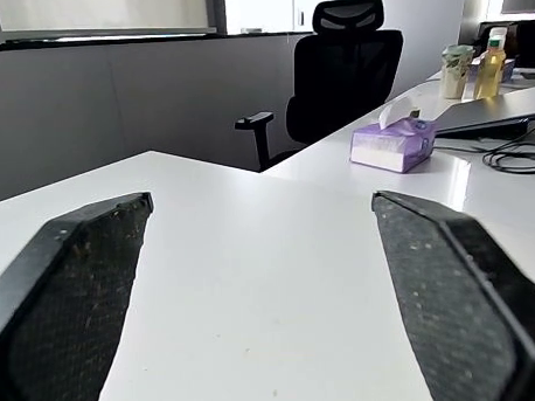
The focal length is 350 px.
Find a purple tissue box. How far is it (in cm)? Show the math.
Position in the image: (395, 149)
Edge pixels: (352, 134), (432, 150)
Size in pixels = √((432 − 352)² + (150 − 134)²) = 82 px
Physical size ≈ 13.0 cm
Distance = focal length × physical size / size in pixels = 350 × 13.0 / 82 = 55.5 cm
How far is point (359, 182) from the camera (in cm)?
53.2
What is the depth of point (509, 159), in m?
0.587
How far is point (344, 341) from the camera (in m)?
0.262
